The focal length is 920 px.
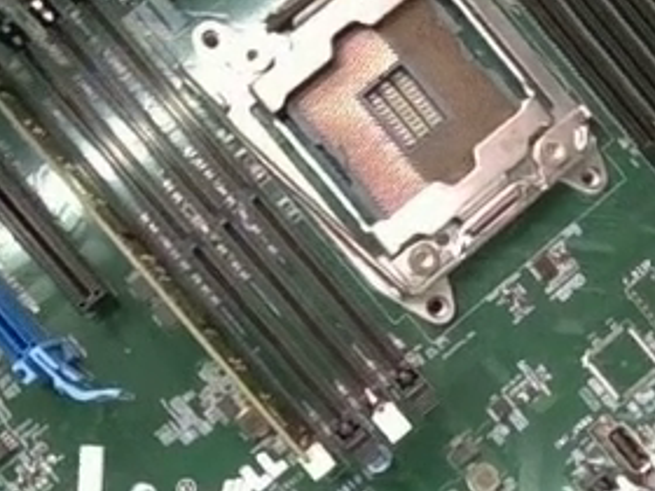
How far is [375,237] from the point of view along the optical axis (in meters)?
0.25

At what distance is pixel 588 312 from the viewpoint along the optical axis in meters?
0.25

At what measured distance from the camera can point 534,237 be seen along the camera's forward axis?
25.2cm

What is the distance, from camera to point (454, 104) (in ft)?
0.83

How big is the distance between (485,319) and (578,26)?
86 millimetres

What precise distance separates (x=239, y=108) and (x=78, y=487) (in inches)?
4.31

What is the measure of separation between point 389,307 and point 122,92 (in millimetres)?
90

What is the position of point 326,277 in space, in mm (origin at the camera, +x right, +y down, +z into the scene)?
(0, 9, 248)

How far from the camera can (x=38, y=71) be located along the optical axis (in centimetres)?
25.5

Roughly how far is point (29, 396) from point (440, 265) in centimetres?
11.4

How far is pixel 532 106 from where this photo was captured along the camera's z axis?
24.9cm

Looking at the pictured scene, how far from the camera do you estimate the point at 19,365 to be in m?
0.24

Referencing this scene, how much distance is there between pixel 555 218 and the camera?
0.826ft

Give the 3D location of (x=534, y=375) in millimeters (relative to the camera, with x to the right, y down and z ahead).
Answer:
(57, 36, 248)

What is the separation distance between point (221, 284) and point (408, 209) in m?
0.05

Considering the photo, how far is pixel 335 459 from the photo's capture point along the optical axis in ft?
0.81

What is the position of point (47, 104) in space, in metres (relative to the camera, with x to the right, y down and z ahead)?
(-0.072, -0.037, 0.258)
